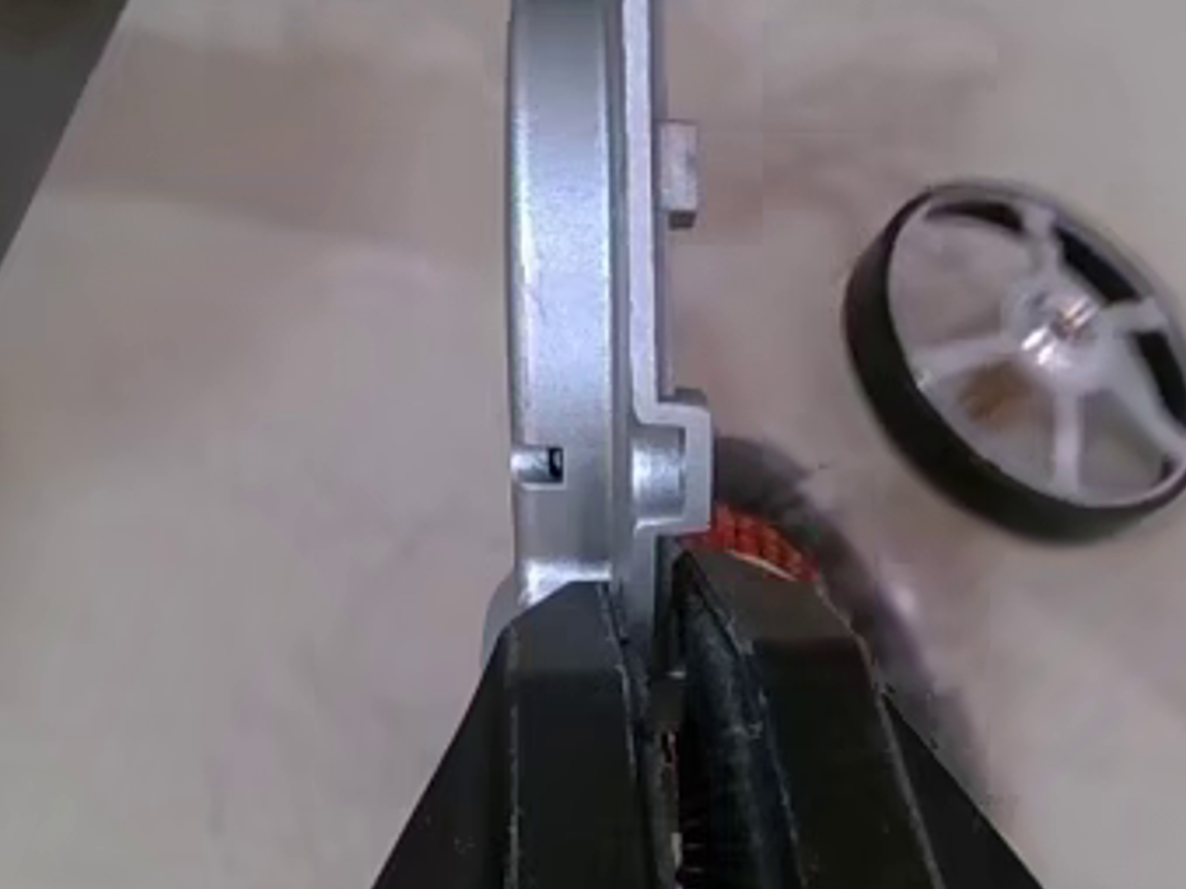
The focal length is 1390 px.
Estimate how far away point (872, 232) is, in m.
0.333
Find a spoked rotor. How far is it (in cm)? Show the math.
Position in the image: (1030, 362)
Opposite edges: (888, 225), (1168, 505)
Apparent size = √((1168 - 888)² + (505 - 225)²) = 396 px
Real size ≈ 8.3 cm
Distance from the camera = focal length · real size / apparent size = 1390 · 8.3 / 396 = 29.1 cm
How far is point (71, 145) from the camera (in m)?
0.330
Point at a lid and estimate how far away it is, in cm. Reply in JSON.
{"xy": [593, 211], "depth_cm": 10.5}
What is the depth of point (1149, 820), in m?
0.243
